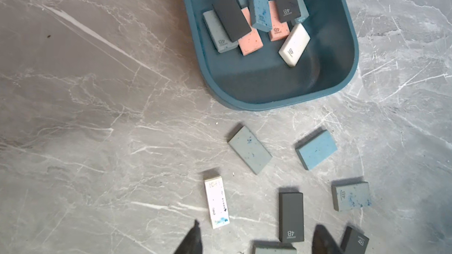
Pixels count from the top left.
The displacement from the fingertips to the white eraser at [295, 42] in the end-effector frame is 4.2 centimeters right, 1.0 centimeters up and 22.6 centimeters forward.
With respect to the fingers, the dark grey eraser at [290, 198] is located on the right.
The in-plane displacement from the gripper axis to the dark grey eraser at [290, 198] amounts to 3.3 centimeters right and 11.9 centimeters down.
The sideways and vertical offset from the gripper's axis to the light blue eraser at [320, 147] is 7.0 centimeters right and 8.7 centimeters down.
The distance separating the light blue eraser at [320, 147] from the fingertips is 20.1 centimeters.
